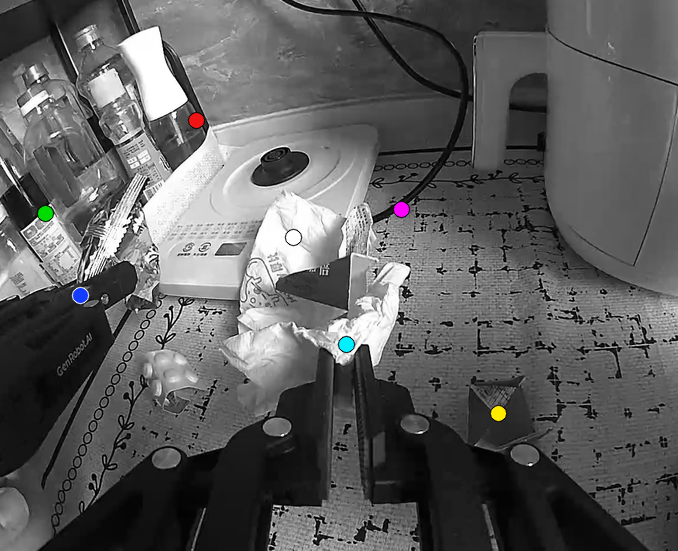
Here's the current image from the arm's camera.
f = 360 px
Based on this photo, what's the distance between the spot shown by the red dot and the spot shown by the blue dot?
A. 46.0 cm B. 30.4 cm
B.
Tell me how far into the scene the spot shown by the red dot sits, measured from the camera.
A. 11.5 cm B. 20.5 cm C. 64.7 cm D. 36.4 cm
D.
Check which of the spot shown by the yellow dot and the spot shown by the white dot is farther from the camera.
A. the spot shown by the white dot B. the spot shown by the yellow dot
A.
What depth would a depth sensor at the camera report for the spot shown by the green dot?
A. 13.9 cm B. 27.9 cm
B.
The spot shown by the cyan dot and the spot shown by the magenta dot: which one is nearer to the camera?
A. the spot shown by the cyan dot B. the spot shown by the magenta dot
A.
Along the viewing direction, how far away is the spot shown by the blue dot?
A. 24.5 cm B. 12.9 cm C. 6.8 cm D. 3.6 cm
B.
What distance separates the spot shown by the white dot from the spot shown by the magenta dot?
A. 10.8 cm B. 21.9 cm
A.
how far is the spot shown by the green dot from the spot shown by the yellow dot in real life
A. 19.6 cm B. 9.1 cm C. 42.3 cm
C.
